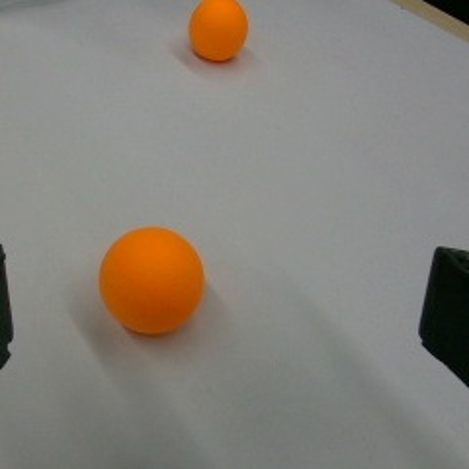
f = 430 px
the orange ball located at [153, 282] observed depth (inches) ... 6
